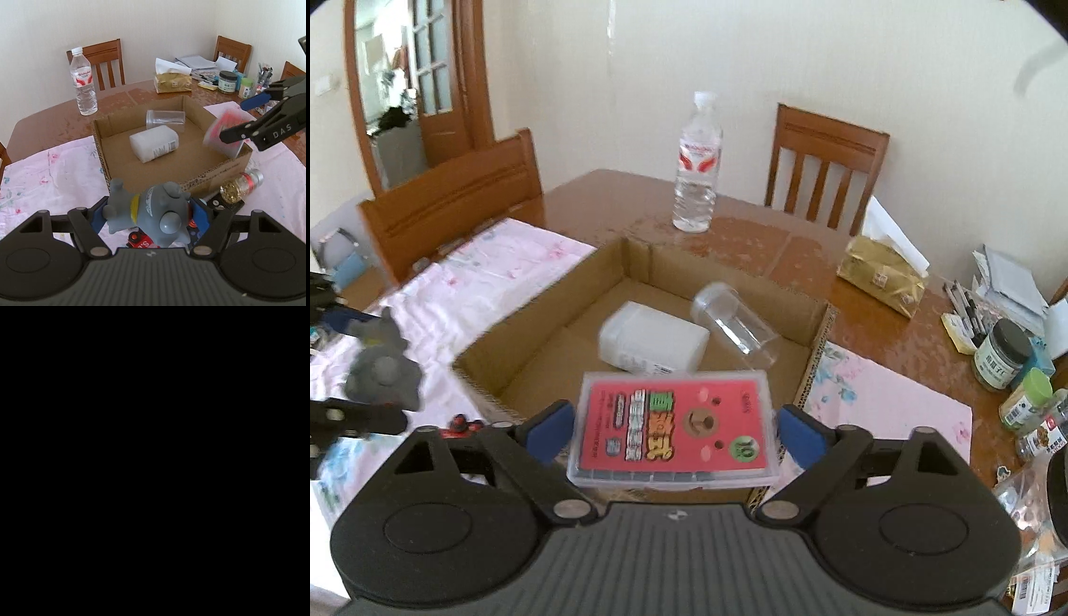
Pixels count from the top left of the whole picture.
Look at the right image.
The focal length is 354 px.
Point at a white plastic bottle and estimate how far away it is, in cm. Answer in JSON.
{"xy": [653, 343], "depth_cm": 30.1}
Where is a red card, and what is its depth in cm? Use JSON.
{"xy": [673, 427], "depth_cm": 12.7}
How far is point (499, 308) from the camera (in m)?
0.399
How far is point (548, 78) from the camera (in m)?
1.334
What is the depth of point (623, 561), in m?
0.044
